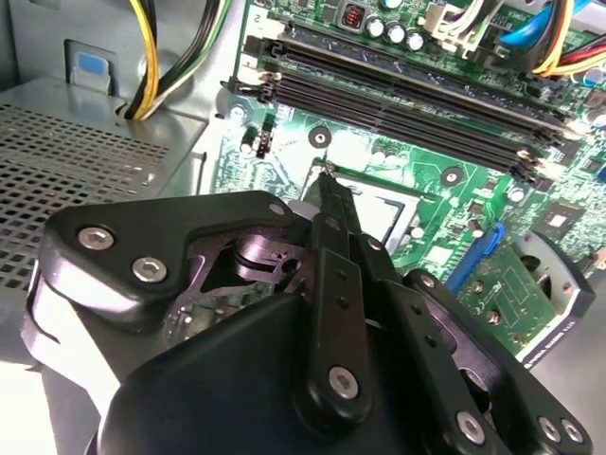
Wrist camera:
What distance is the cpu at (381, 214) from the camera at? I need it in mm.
214 mm
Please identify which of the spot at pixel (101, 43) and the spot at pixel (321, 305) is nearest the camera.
The spot at pixel (321, 305)
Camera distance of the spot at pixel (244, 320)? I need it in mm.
79 mm
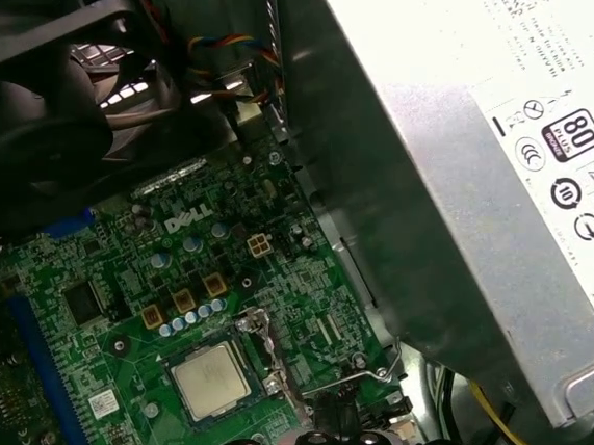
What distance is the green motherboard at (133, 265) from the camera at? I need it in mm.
225 mm
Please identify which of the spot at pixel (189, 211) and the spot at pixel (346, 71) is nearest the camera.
The spot at pixel (346, 71)
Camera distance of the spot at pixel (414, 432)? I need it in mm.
196 mm
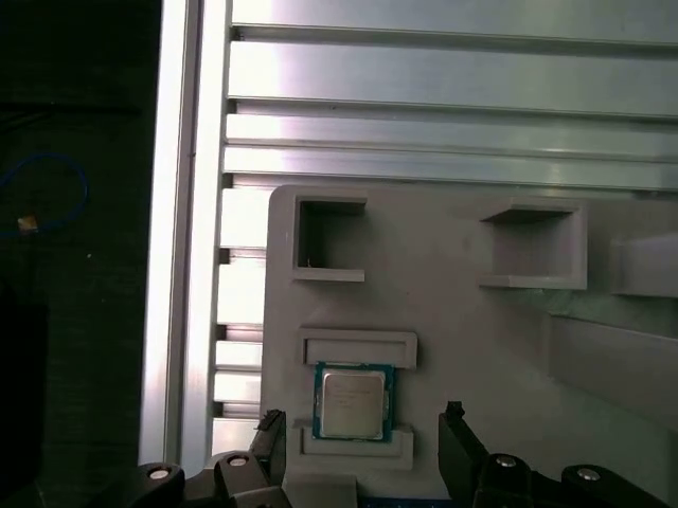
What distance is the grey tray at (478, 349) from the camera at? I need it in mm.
213 mm
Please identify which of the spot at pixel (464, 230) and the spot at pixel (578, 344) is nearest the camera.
The spot at pixel (578, 344)
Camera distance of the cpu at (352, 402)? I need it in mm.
198 mm
